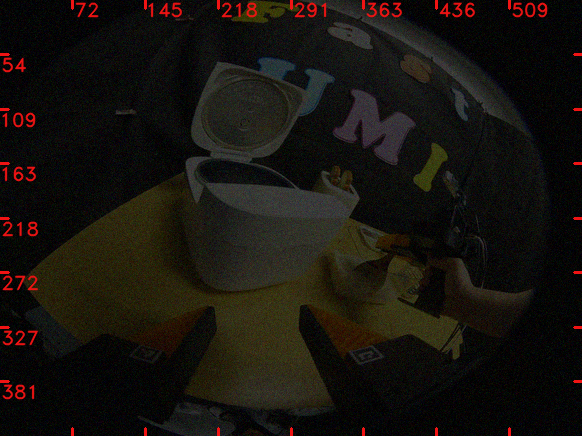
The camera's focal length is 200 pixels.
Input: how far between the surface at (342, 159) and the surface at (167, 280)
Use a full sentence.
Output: The surface at (167, 280) lies at a distance from the surface at (342, 159) of about 76.1 centimeters.
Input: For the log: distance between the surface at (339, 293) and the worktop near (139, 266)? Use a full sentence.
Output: Taking depth into account, the surface at (339, 293) and the worktop near (139, 266) are 38.6 centimeters apart.
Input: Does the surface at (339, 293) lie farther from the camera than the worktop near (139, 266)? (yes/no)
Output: yes
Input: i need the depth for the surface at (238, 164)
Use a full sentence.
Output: The z-distance from the camera to the surface at (238, 164) is 41.5 centimeters.
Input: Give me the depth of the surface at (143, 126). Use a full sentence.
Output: The camera's distance to the surface at (143, 126) comes out to 55.6 centimeters.
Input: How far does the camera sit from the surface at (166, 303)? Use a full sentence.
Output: The picture puts the surface at (166, 303) at a depth of 20.7 centimeters.
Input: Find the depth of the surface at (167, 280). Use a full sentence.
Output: The z-distance from the camera to the surface at (167, 280) is 24.3 centimeters.
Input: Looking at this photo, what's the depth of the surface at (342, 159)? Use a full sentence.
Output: The camera sees the surface at (342, 159) at a depth of 76.0 centimeters.
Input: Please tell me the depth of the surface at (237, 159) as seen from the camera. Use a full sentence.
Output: Seen from the camera, the surface at (237, 159) lies at a depth of 41.0 centimeters.
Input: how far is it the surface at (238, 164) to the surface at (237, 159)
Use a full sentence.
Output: The surface at (237, 159) lies at a distance from the surface at (238, 164) of about 1.2 centimeters.
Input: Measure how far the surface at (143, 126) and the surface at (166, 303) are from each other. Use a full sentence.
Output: The real-world distance between the surface at (143, 126) and the surface at (166, 303) is approximately 81.4 centimeters.
